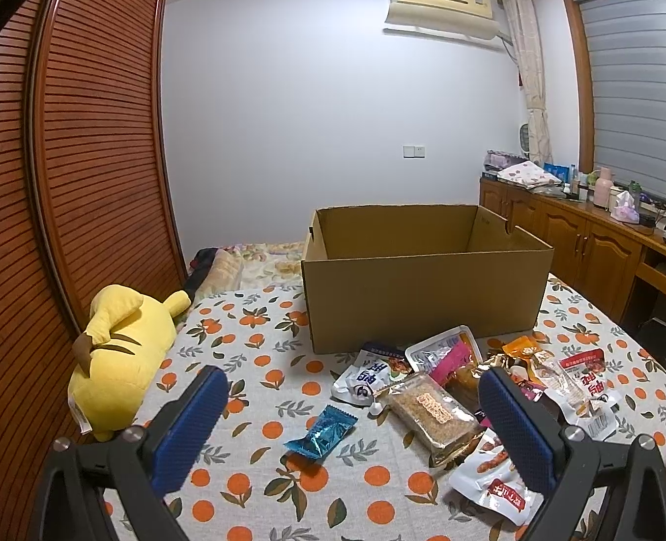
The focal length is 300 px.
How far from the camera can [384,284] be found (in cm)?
30.9

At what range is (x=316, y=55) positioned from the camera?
1727 mm

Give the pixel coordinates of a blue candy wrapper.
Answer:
[321,433]

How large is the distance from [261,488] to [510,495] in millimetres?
197

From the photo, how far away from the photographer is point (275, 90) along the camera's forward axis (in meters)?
1.810

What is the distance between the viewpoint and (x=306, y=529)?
6.26 inches

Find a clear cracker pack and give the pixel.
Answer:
(433, 413)

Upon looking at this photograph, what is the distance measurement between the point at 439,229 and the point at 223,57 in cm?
209.2

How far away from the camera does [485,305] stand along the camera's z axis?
32.4 centimetres

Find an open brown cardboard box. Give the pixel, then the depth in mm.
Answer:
(426, 290), 313 mm

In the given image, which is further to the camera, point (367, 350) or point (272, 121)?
point (272, 121)

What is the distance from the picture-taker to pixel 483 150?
2077 millimetres

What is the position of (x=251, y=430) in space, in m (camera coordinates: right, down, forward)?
(-0.080, 0.150, 0.251)

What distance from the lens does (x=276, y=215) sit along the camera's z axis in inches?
85.85

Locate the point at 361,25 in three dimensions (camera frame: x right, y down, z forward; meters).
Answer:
(0.161, -1.773, 1.646)

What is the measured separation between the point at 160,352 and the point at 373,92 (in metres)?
2.053

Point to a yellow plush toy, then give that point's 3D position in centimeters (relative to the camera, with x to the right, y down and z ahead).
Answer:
(116, 349), at (-40.9, 14.1, 44.6)

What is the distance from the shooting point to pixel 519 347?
28.3 centimetres

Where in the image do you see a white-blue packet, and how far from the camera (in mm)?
[368,379], 283 mm

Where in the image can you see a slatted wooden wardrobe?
(62, 201)

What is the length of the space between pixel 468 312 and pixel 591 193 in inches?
71.31

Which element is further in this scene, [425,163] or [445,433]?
[425,163]

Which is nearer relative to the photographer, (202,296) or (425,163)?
(202,296)
